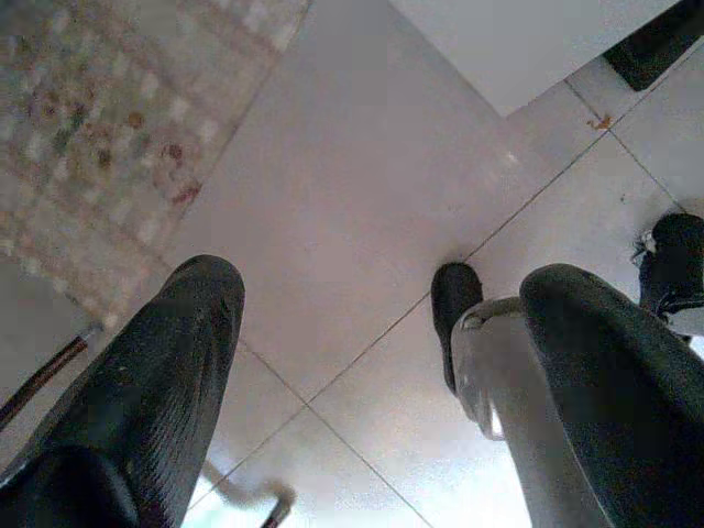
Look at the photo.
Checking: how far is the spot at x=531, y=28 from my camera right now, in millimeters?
342
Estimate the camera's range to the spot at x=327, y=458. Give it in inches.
27.3
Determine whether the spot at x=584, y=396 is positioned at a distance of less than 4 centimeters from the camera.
Nope
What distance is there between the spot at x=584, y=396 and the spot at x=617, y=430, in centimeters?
0.9
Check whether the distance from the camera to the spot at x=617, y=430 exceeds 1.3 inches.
Yep
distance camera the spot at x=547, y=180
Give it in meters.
0.585
